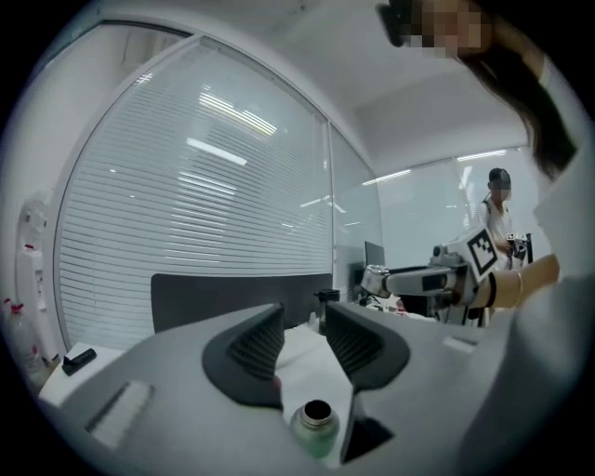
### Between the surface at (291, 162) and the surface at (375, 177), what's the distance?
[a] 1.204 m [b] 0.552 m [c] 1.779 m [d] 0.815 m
[c] 1.779 m

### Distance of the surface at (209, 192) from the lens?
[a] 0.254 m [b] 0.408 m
[b] 0.408 m

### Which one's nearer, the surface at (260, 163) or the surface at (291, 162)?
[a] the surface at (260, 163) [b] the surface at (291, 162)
[a] the surface at (260, 163)

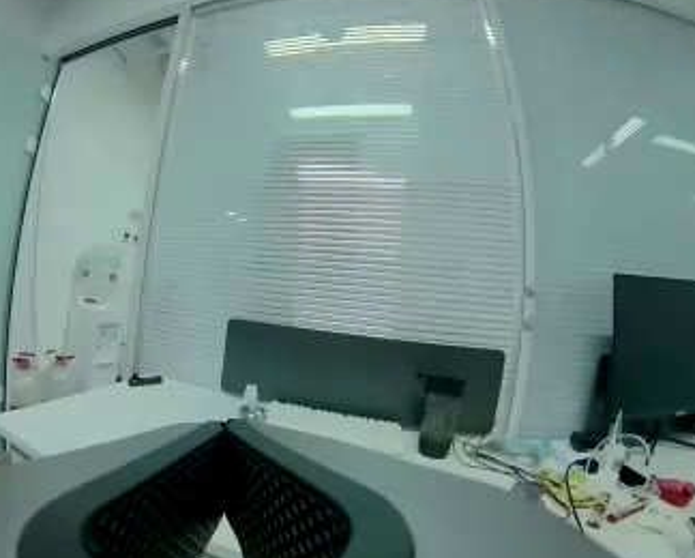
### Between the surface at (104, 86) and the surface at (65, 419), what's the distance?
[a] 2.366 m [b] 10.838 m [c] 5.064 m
[a] 2.366 m

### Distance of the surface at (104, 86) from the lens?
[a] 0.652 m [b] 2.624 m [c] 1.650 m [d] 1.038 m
[c] 1.650 m

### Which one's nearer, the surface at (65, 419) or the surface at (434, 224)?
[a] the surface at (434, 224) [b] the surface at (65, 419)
[b] the surface at (65, 419)

